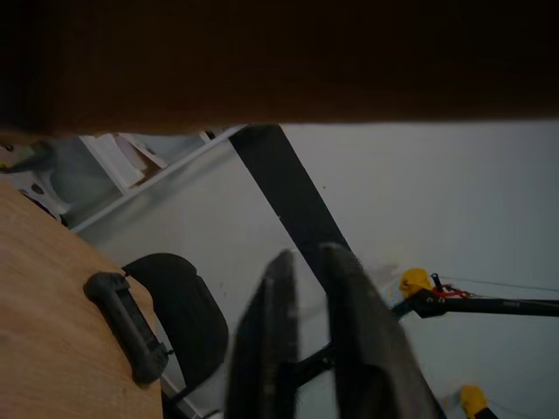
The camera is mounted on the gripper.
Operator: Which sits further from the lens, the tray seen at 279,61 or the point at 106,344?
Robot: The point at 106,344.
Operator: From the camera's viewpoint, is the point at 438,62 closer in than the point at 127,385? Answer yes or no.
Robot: Yes.
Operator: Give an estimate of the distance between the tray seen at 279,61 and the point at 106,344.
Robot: Around 53.4 cm.
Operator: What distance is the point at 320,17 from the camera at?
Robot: Around 5.8 cm.
